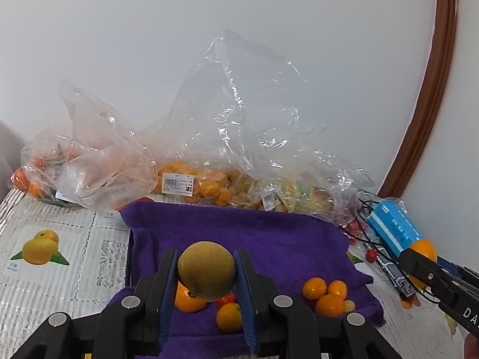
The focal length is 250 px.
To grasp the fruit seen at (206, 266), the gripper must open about 2.5 cm.
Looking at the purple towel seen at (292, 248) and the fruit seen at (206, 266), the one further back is the purple towel.
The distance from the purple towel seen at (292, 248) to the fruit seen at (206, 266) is 31.9 cm.
